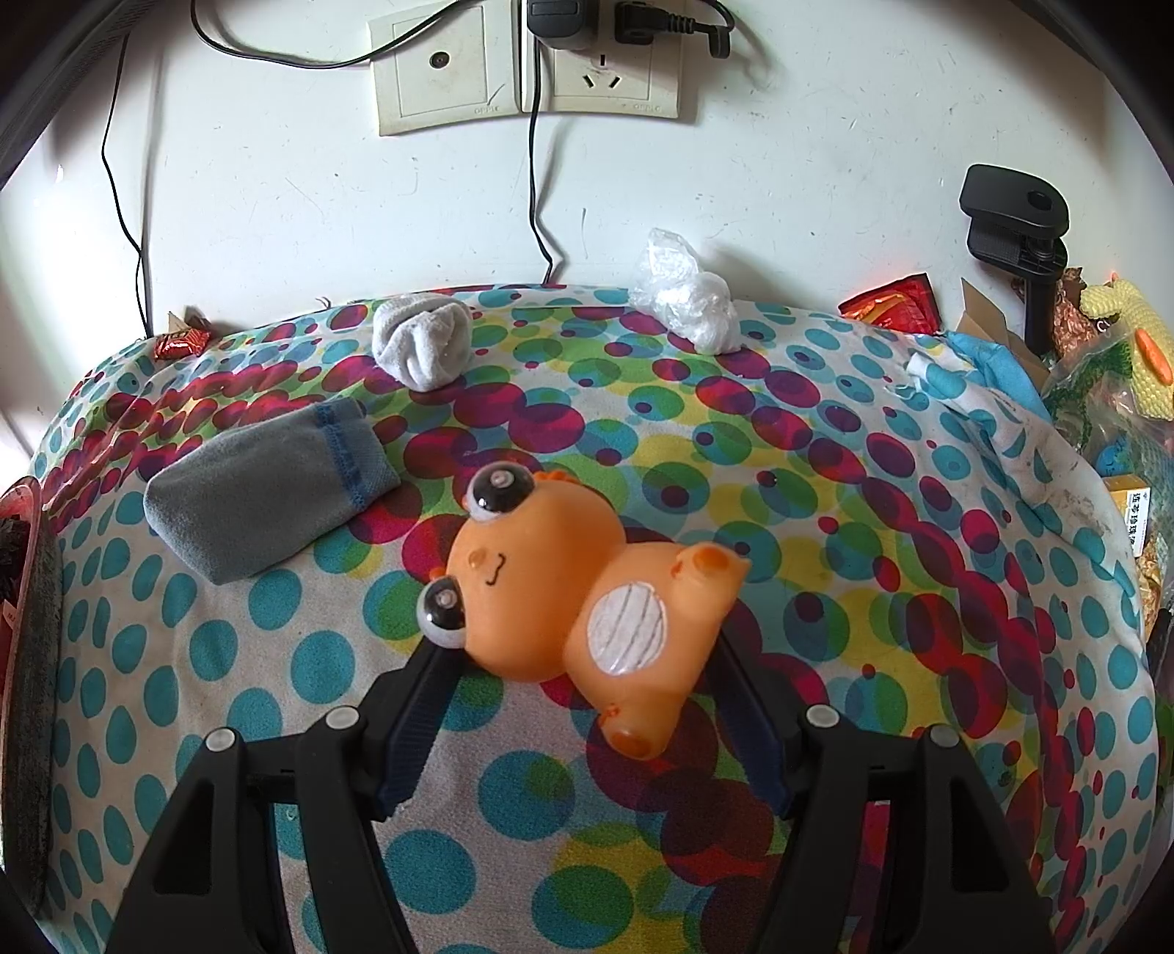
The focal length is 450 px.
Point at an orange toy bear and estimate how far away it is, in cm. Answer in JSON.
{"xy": [544, 591], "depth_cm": 9.1}
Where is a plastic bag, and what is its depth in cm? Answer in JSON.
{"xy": [690, 299], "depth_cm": 19.9}
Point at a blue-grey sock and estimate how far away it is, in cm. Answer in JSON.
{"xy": [258, 492], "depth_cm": 13.1}
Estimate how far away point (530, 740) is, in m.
0.107
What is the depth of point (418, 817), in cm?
9.2
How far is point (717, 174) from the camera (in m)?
0.203
